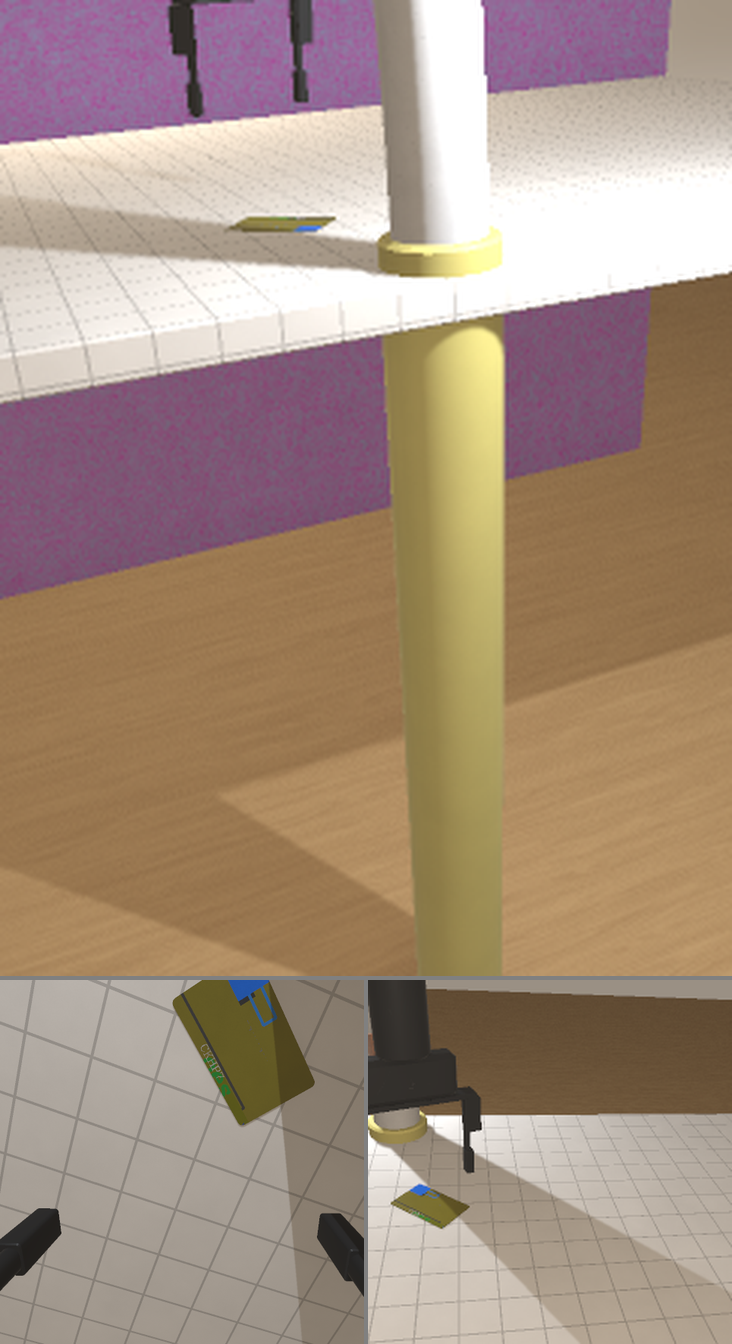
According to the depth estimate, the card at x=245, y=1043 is 184 mm from the camera.
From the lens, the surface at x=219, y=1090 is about 195 mm away.
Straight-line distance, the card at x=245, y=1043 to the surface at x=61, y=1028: 110 mm.
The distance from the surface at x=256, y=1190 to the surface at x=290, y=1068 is 84 mm.
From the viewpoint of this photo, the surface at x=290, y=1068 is 187 mm away.
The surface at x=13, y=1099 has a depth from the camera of 208 mm.
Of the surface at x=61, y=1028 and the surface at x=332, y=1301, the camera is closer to the surface at x=61, y=1028.
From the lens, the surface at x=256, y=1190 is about 216 mm away.
